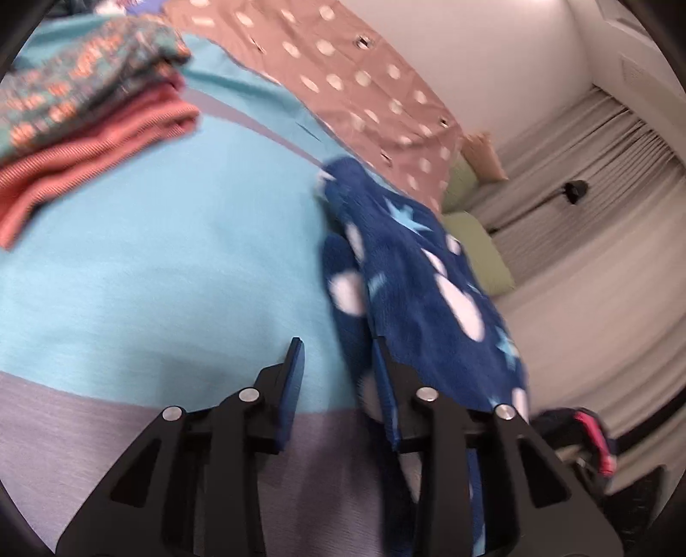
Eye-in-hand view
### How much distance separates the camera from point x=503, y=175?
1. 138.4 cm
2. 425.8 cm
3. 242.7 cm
1

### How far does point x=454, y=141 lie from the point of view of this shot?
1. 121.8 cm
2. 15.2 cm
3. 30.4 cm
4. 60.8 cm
1

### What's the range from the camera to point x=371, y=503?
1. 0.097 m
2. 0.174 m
1

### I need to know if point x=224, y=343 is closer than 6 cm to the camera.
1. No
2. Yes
1

